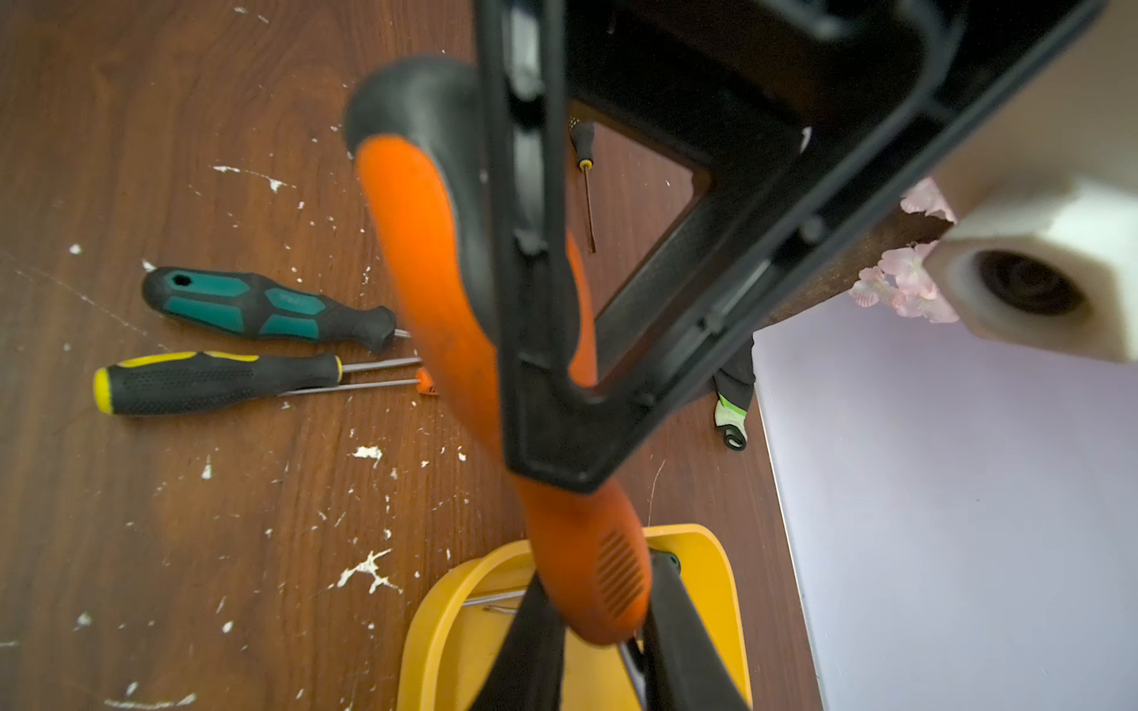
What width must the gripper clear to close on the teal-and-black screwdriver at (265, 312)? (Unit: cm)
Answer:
3.0 centimeters wide.
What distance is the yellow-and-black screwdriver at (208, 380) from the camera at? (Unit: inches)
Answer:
Close to 7.4 inches.
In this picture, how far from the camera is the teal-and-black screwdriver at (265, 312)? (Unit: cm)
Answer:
The teal-and-black screwdriver at (265, 312) sits about 21.1 centimeters away.
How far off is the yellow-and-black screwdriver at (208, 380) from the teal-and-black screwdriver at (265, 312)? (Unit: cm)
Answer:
About 4.1 centimeters apart.
